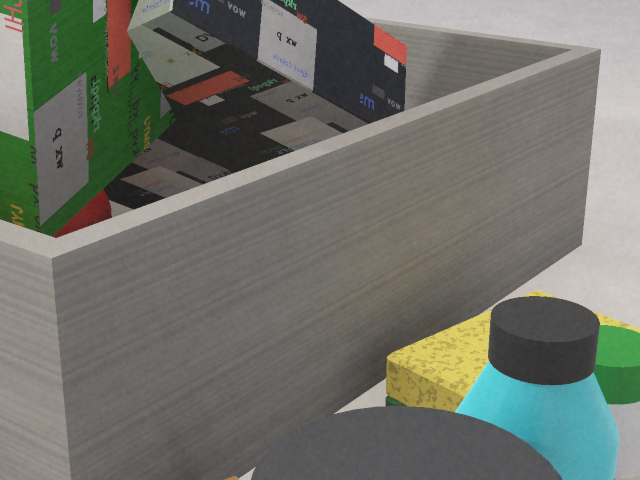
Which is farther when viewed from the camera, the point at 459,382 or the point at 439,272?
the point at 439,272

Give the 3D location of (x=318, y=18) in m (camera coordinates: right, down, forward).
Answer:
(-0.001, -0.108, 0.538)

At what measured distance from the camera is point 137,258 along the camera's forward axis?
1.178ft

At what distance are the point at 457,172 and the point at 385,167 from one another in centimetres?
6.5

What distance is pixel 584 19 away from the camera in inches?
55.30

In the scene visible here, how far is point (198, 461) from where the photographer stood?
0.410 m

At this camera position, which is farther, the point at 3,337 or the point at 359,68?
the point at 359,68

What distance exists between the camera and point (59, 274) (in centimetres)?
33.3

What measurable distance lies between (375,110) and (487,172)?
65mm

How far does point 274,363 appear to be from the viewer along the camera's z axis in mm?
436

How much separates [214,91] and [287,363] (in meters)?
0.155

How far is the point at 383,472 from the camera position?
0.879 feet

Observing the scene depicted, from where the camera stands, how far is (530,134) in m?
0.577

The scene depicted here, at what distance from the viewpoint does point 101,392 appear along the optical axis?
14.16 inches

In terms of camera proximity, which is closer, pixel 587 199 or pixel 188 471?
pixel 188 471

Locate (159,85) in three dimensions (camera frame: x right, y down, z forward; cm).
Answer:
(-7.7, -7.4, 52.8)

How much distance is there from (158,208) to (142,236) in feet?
0.052
